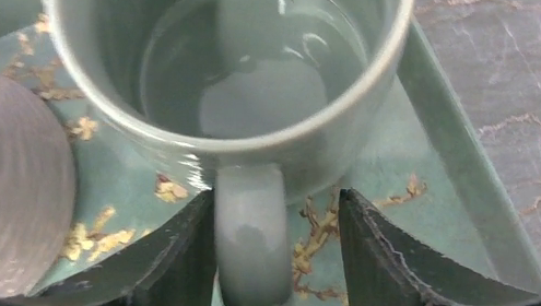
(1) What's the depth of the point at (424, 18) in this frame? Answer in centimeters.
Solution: Looking through the camera, the point at (424, 18) is about 20.2 centimeters away.
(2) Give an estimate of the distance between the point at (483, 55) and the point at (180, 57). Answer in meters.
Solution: As the crow flies, the point at (483, 55) to the point at (180, 57) is 0.126 meters.
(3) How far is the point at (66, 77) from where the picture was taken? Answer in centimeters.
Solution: The distance between the lens and the point at (66, 77) is 20.2 centimeters.
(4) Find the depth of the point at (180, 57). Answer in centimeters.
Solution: Looking through the camera, the point at (180, 57) is about 16.8 centimeters away.
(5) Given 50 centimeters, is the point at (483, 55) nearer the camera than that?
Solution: Yes
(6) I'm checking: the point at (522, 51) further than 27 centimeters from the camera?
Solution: No
